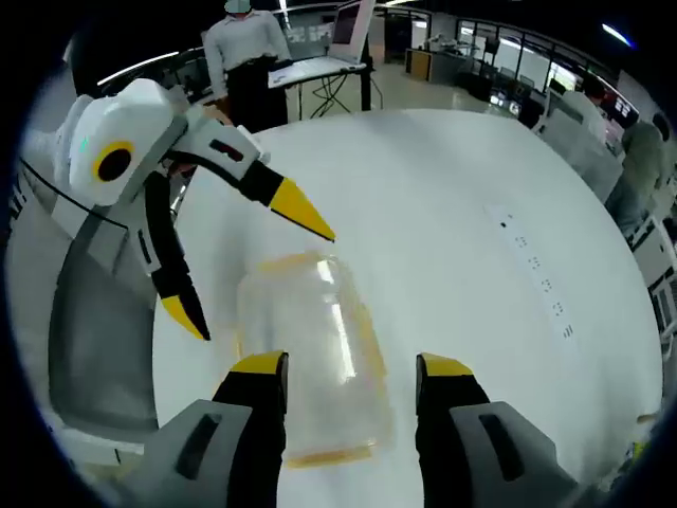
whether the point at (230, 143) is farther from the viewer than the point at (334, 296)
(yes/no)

No

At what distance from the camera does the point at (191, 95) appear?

Around 1244 mm

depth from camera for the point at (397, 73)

Around 3808 mm

